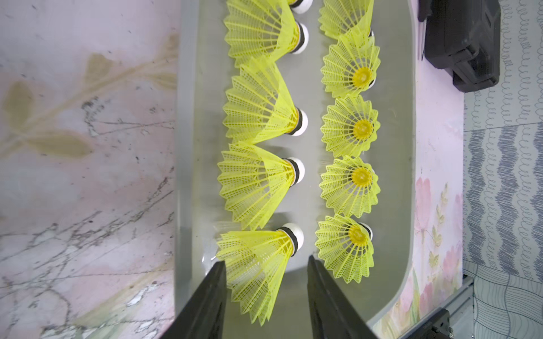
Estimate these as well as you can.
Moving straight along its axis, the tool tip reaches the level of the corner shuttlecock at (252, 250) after 0.039 metres.
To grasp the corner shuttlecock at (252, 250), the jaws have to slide left.
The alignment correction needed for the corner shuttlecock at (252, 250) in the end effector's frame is 0.011 metres left and 0.031 metres down.
